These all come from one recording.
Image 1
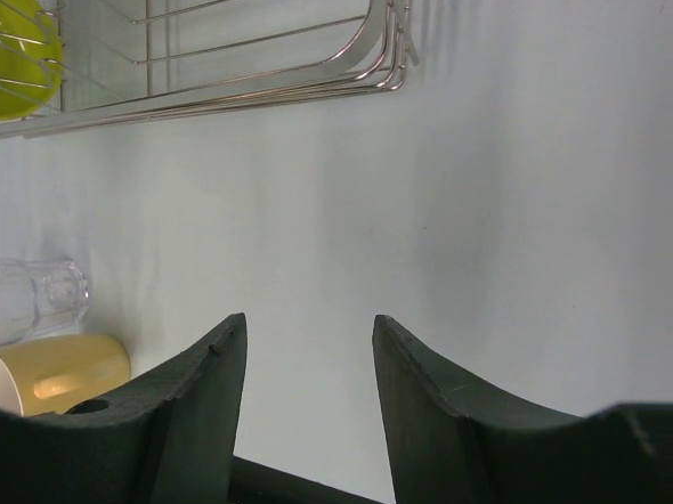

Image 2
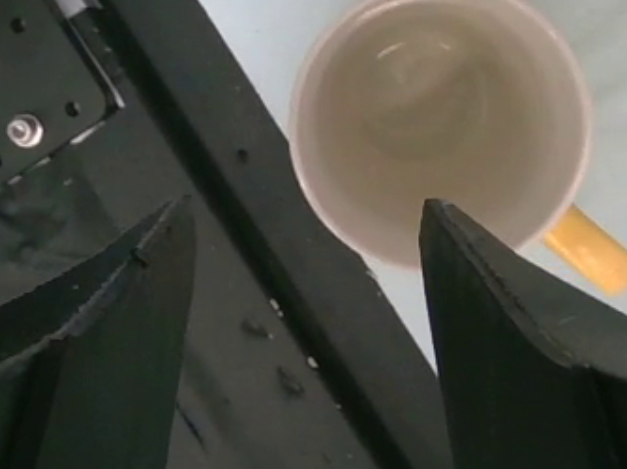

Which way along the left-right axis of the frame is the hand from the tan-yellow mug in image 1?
right
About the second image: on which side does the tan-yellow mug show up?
right
